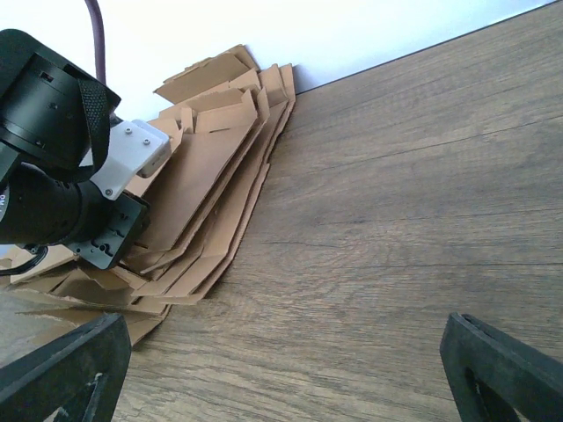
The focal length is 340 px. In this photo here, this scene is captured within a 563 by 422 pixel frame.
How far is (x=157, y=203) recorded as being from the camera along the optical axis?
0.460 metres

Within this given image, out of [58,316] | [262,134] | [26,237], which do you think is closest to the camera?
[26,237]

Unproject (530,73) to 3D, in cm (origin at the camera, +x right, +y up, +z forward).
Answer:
(21.7, 11.9, 29.3)

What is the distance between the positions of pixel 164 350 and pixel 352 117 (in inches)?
12.17

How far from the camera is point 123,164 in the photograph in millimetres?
293

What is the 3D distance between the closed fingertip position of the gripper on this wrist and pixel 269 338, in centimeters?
17.7

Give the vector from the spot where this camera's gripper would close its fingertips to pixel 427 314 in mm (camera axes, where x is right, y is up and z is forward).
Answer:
(90, -30, 117)

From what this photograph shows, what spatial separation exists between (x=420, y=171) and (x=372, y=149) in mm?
62

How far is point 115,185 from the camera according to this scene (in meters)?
0.288

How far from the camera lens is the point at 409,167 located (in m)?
0.297

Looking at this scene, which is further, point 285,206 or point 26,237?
point 285,206

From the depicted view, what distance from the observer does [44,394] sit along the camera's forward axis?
2.66 inches

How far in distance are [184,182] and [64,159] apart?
0.244 meters

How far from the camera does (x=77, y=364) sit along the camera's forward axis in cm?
7.6

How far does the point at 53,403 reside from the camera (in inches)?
2.71

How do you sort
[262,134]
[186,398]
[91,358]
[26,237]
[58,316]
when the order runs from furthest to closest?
[262,134], [58,316], [186,398], [26,237], [91,358]

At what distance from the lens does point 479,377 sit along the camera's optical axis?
8.2cm

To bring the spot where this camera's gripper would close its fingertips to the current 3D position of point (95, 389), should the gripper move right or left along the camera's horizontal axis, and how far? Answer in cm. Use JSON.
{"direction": "left", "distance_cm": 4.7}

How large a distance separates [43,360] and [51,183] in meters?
0.198

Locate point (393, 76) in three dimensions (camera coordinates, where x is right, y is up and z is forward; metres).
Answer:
(0.133, 0.156, 0.398)

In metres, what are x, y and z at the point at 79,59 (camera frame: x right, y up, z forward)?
(-0.351, 0.266, 0.595)

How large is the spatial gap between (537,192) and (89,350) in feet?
0.865

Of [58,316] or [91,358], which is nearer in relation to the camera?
[91,358]

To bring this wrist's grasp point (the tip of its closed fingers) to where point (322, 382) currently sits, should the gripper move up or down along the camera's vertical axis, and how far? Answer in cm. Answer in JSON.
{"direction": "down", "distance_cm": 7.6}

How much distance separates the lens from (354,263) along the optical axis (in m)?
0.264

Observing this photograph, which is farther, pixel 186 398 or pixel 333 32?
pixel 333 32

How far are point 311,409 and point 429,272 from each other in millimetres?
116
